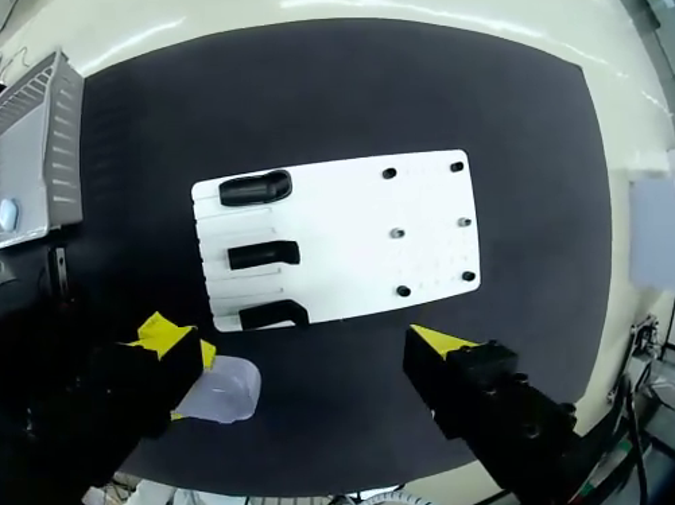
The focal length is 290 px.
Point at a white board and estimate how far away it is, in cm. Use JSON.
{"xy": [342, 213], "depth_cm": 27.4}
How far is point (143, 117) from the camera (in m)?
0.269
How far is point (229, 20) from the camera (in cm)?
26.9
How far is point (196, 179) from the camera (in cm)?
27.3
